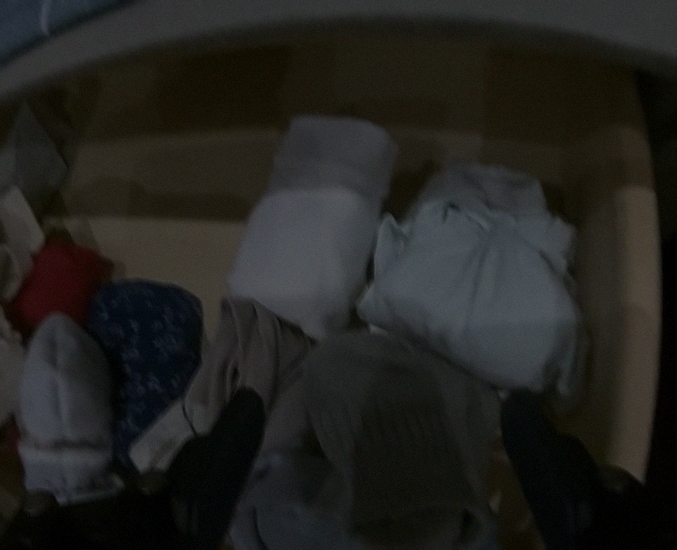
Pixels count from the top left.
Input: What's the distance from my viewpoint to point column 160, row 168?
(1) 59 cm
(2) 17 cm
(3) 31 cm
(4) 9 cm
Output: 3
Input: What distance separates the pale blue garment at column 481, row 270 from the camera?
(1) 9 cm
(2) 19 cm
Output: 2
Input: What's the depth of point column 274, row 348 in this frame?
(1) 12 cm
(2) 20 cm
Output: 2
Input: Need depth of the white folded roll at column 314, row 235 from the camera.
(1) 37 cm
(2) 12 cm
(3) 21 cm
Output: 3
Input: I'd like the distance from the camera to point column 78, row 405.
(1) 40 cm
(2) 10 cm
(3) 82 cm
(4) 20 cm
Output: 4
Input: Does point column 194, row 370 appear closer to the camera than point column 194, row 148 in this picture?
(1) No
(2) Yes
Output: 2
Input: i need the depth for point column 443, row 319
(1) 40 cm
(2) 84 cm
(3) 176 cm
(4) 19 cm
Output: 4
